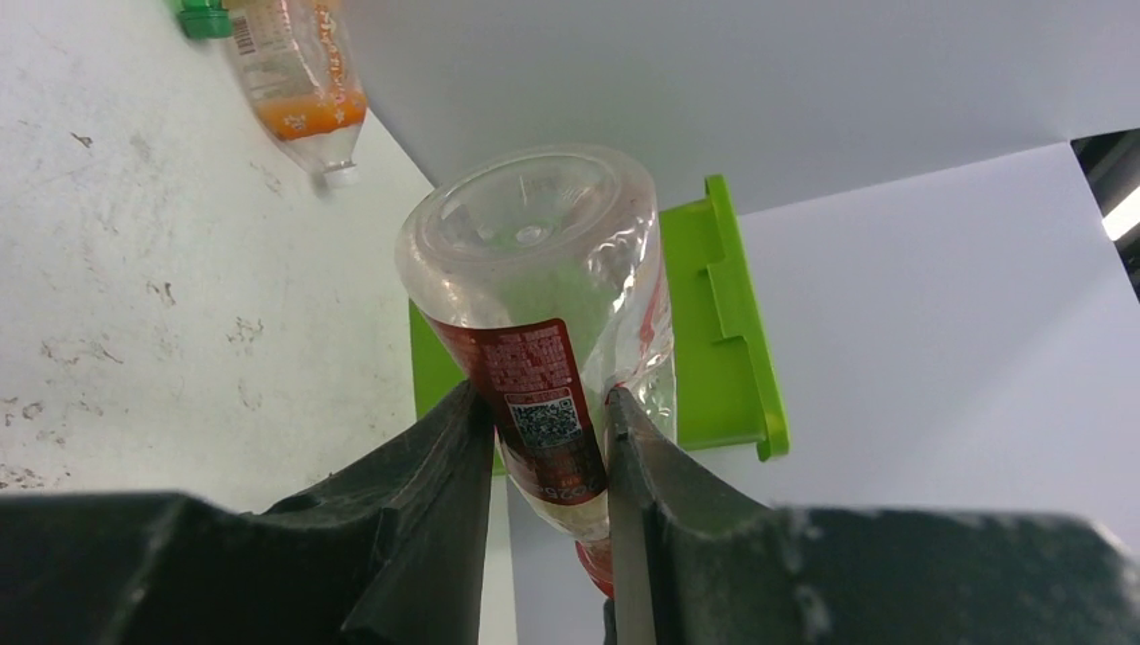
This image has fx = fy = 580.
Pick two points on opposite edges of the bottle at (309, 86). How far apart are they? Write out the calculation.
Physical size ≈ 9.7 cm
Opposite edges: (251, 102), (355, 74)
Apparent size = √((355 − 251)² + (102 − 74)²) = 108 px
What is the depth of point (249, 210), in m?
0.457
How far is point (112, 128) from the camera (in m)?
0.354
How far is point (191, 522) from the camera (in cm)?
3.8
